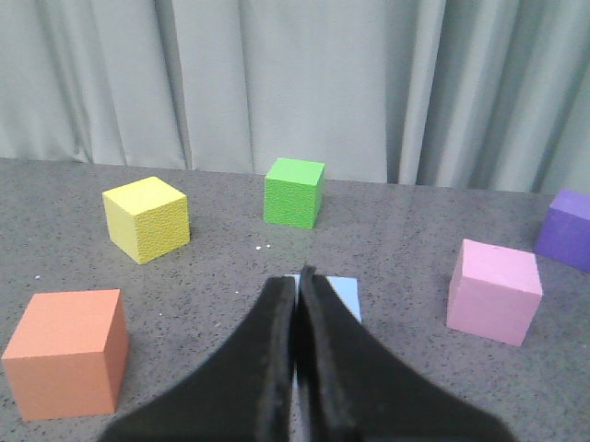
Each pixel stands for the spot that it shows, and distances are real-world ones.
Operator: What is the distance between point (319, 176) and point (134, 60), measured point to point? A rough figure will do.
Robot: Best guess: 285 millimeters.
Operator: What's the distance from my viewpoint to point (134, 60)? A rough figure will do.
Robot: I'd estimate 585 millimeters.
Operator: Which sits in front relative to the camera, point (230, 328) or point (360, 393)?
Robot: It's point (360, 393).
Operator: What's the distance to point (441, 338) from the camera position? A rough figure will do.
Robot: Roughly 398 millimeters.
